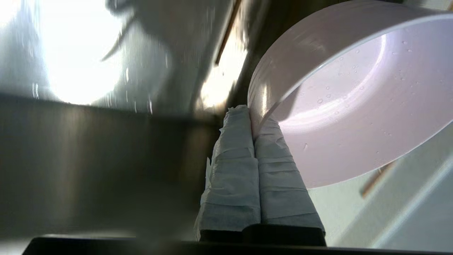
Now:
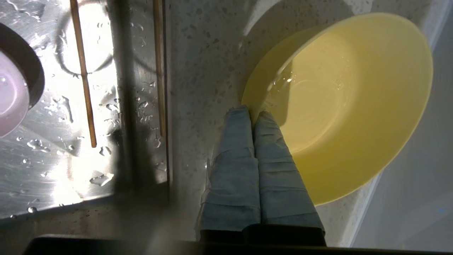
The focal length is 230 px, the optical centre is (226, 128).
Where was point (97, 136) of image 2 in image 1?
[222, 54]
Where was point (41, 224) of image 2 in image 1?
[152, 119]
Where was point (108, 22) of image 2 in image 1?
out of view
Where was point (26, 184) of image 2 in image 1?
[155, 78]
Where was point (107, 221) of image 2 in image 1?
[201, 135]
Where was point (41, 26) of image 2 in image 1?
out of view
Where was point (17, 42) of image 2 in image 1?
out of view
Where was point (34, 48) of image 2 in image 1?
out of view
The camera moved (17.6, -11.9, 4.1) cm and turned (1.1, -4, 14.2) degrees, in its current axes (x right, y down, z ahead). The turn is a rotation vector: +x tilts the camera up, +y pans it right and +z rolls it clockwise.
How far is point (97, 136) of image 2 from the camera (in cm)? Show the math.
In image 1: (222, 54)
Lens distortion: small
Corrected for the turn = (222, 54) rotated by (-1.1, 4, -14.2) degrees = (221, 60)
Parallax in x = 221 - 97 = 124 px
Pixels from centre = 221 - 226 = -5 px
Depth = (focal length × move right - pixels from centre × move ahead) / parallax = (230 × 17.6 - (-5) × 4.1) / 124 = (4048 - (-20.5)) / 124 = 4068.5 / 124 = 32.8 cm
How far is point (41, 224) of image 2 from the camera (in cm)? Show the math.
In image 1: (152, 119)
Lens distortion: small
Corrected for the turn = (152, 119) rotated by (-1.1, 4, -14.2) degrees = (170, 140)
Parallax in x = 170 - 41 = 129 px
Pixels from centre = 170 - 226 = -56 px
Depth = (focal length × move right - pixels from centre × move ahead) / parallax = (230 × 17.6 - (-56) × 4.1) / 129 = (4048 - (-229.6)) / 129 = 4277.6 / 129 = 33.2 cm
